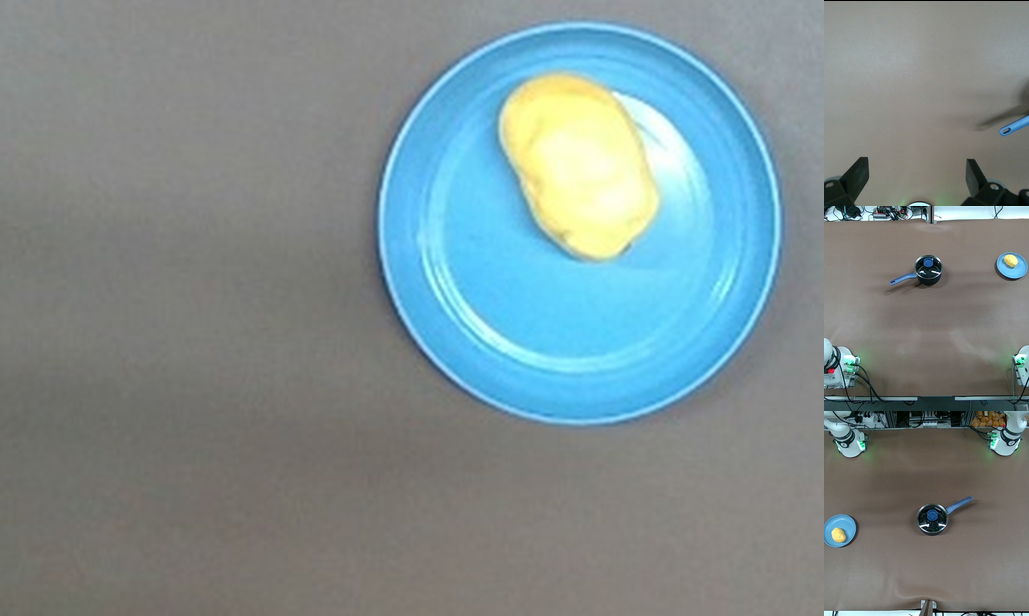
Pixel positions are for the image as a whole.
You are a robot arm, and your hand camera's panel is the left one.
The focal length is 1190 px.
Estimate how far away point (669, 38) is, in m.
0.589
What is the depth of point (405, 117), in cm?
60.0
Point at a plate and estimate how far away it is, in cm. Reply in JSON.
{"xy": [617, 332], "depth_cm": 60.6}
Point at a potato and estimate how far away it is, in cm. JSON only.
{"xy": [580, 164], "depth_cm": 54.7}
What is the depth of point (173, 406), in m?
0.627
